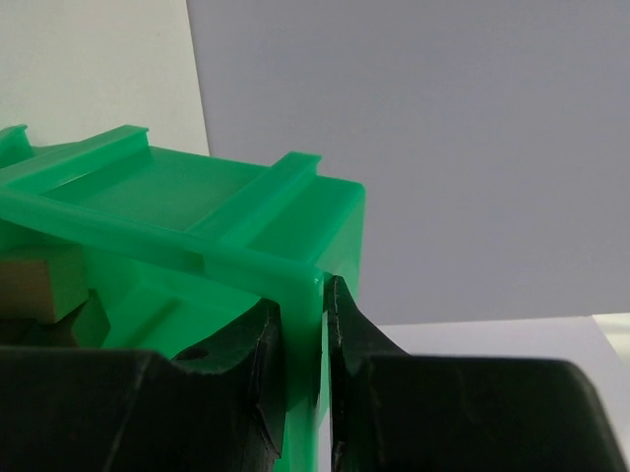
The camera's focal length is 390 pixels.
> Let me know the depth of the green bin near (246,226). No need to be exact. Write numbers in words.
Twelve centimetres
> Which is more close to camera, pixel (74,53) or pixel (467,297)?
Pixel (74,53)
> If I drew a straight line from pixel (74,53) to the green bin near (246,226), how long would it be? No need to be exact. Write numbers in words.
Nineteen centimetres
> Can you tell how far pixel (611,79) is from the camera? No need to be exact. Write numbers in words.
Fifty-seven centimetres
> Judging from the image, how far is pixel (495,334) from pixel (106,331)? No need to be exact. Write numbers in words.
Eighty-one centimetres
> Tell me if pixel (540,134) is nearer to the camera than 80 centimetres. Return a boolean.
True
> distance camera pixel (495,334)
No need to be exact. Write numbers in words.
Eighty-four centimetres
